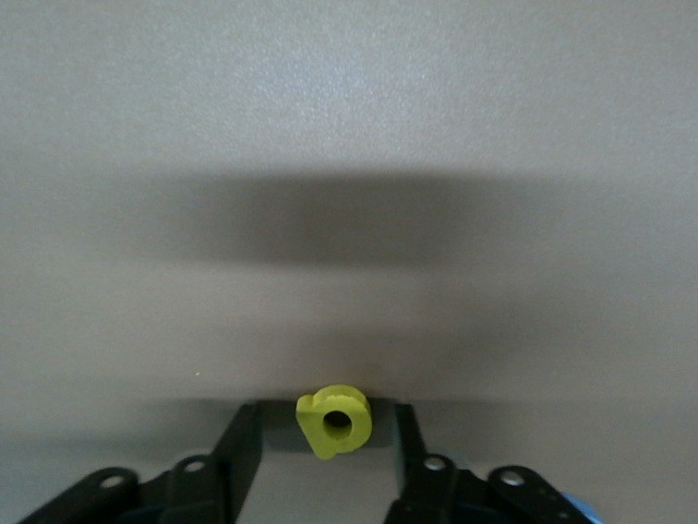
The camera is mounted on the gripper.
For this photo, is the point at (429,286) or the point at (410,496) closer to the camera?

the point at (410,496)

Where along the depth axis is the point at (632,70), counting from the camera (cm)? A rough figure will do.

approx. 13 cm

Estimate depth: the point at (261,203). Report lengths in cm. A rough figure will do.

approx. 14 cm

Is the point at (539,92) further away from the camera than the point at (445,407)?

no

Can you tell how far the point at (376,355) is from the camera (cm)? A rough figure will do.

approx. 15 cm

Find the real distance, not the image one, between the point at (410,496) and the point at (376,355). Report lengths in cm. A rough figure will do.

approx. 6 cm

